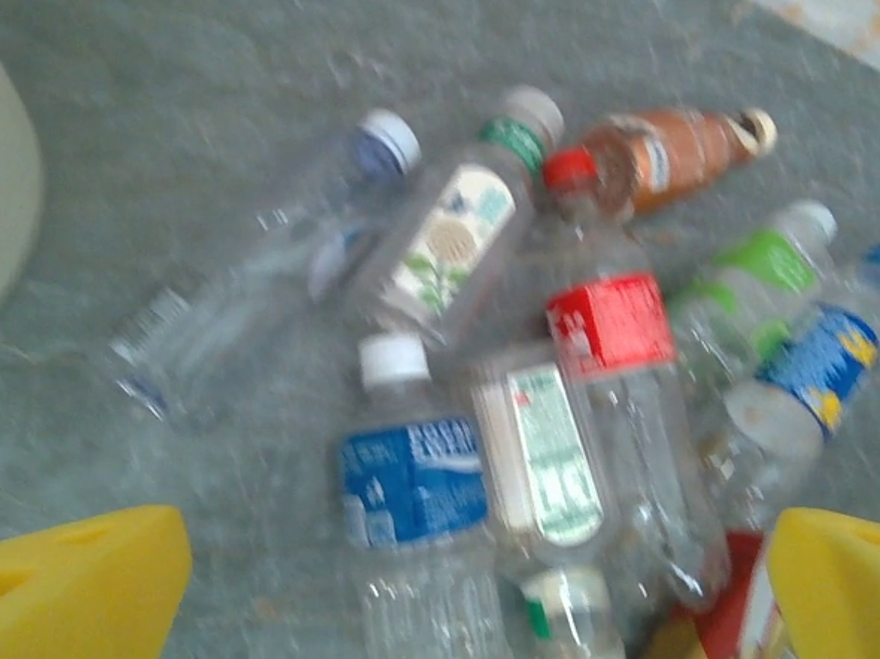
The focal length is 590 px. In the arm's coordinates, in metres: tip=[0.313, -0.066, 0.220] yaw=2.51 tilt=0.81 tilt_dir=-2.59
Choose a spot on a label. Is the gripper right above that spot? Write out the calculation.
Label: at (412, 483)
Spot straight below the gripper: (323, 503)
Offset right in the picture: about 0.027 m
Offset up in the picture: about 0.009 m
Picture right, in the arm's axes = (cos(yaw), sin(yaw)) = (cos(2.51), sin(2.51)) = (-0.807, 0.590)
Picture up, in the arm's axes = (-sin(yaw), cos(yaw)) = (-0.590, -0.807)
Move = offset right * picture right + offset up * picture up = 0.027 * (-0.807, 0.590) + 0.009 * (-0.590, -0.807) = (-0.027, 0.009) m
Target = tip + move = (0.313, -0.066) + (-0.027, 0.009) = (0.286, -0.057) m
Distance to move = sqrt((-0.027)^2 + 0.009^2) = 0.028 m
Lined up (within 0.02 m)? 0.028 >= 0.02, so no
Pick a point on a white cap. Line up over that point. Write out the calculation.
White cap: at (393, 357)
Spot straight below the gripper: (323, 503)
Offset right in the picture: about 0.022 m
Offset up in the picture: about 0.065 m
Picture right, in the arm's axes = (cos(yaw), sin(yaw)) = (cos(2.51), sin(2.51)) = (-0.807, 0.590)
Picture up, in the arm's axes = (-sin(yaw), cos(yaw)) = (-0.590, -0.807)
Move = offset right * picture right + offset up * picture up = 0.022 * (-0.807, 0.590) + 0.065 * (-0.590, -0.807) = (-0.056, -0.039) m
Target = tip + move = (0.313, -0.066) + (-0.056, -0.039) = (0.257, -0.105) m
Distance to move = sqrt((-0.056)^2 + (-0.039)^2) = 0.068 m
Already lined up (within 0.02 m)? 0.068 >= 0.02, so no
